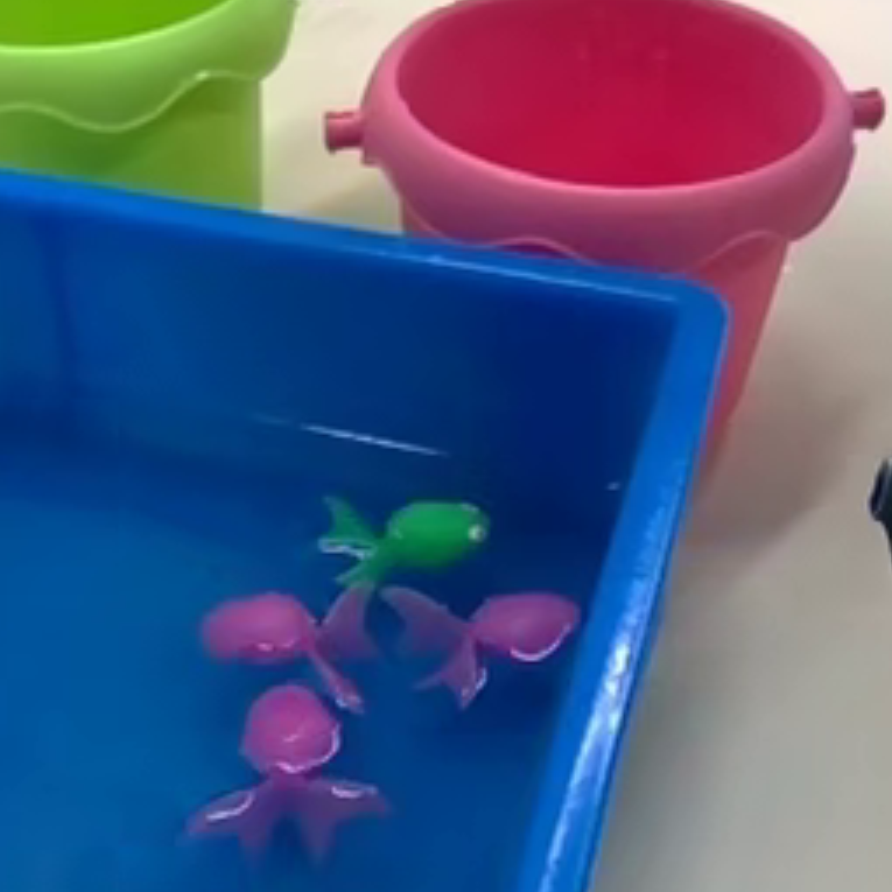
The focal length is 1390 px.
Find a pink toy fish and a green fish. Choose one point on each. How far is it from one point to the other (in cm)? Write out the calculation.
Pink toy fish: at (519, 627), depth ≈ 30.2 cm
Green fish: at (432, 533), depth ≈ 32.1 cm
Difference across the image ≈ 2.7 cm
Depth difference = 32.1 − 30.2 = 1.9 cm
Straight-line distance = √(difference across the image² + depth difference²) = √(2.7² + 1.9²) = 3.3 cm
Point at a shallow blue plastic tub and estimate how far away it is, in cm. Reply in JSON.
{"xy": [152, 376], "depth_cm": 35.6}
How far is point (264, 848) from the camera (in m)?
0.271
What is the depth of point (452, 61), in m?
0.365
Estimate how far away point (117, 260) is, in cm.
33.7
